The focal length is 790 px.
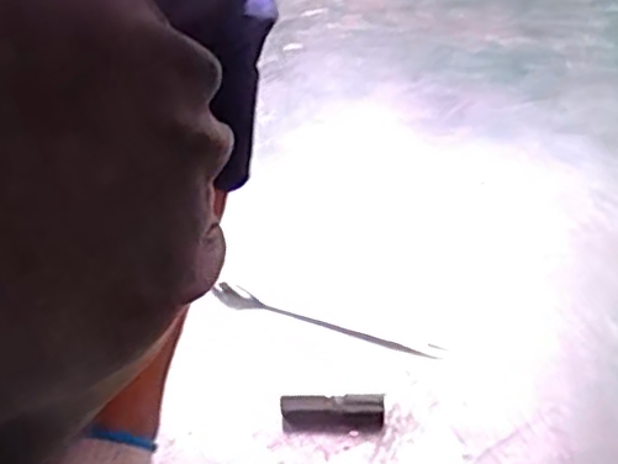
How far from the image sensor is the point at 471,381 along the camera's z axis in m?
0.62

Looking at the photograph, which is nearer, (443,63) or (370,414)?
(370,414)

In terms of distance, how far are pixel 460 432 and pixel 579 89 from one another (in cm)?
68.9

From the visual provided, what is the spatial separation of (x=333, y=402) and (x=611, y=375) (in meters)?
0.23

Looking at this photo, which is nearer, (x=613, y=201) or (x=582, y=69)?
(x=613, y=201)

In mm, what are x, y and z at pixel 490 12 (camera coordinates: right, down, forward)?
(322, -389, 1410)

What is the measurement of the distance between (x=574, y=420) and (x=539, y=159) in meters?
0.43

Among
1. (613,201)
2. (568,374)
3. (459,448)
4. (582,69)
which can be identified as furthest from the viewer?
(582,69)

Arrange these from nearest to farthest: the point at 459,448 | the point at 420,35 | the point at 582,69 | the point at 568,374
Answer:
the point at 459,448, the point at 568,374, the point at 582,69, the point at 420,35

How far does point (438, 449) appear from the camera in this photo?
570 mm

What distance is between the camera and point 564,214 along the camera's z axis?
863 mm

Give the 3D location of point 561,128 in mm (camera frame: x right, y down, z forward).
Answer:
(322, -131, 1015)

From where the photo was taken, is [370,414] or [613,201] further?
[613,201]

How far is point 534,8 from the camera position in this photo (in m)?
1.45

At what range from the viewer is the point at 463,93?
1088 millimetres

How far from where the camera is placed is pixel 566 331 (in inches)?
26.91

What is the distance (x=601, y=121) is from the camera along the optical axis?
1.03 m

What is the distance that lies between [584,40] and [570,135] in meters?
0.34

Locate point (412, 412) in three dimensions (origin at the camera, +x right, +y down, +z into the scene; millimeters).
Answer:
(78, 137, 598)

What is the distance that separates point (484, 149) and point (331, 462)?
529 mm

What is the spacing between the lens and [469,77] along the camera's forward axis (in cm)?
116.2

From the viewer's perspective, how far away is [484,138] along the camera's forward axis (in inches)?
38.98

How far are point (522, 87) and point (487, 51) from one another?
139 mm
